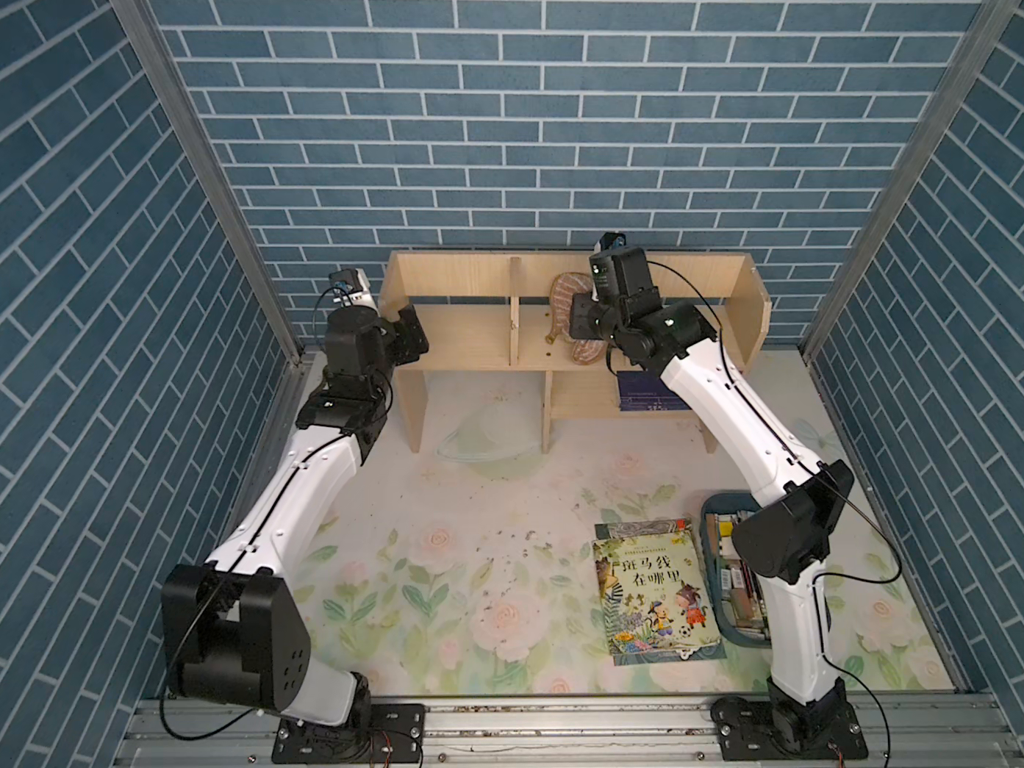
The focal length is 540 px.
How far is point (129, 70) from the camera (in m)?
0.77
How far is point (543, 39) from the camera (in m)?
0.79
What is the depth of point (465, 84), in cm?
83.9
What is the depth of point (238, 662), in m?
0.42
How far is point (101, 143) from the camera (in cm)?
72.4
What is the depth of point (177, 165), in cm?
87.0
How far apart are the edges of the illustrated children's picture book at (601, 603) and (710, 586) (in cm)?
17.8
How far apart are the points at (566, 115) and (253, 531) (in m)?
0.76
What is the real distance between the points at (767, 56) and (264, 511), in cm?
91.2
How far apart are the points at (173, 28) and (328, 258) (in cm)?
40.8
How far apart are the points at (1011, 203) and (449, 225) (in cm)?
86.7
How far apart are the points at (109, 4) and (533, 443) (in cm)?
90.6
